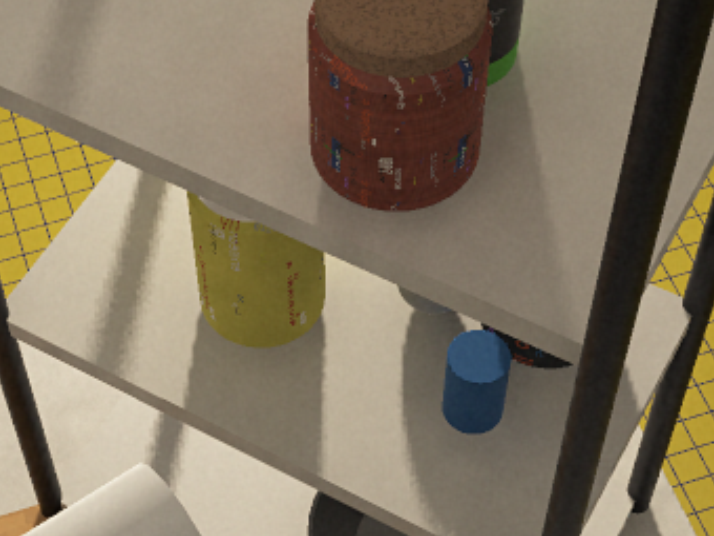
**How much more distant from the viewpoint is the cylinder at column 475, row 381 than point column 106, row 143? Round it.**
12 cm

**How much more distant from the viewpoint is point column 206, row 331 than the jar at column 397, row 70? Round it.**
31 cm

**How much more distant from the viewpoint is point column 288, row 492 than point column 540, row 381? Round it.**
21 cm

**point column 133, row 423 further than 70 cm from cam
Reply YES or NO.**
YES

**Report the depth value at point column 108, row 427. Round it.**
118 cm

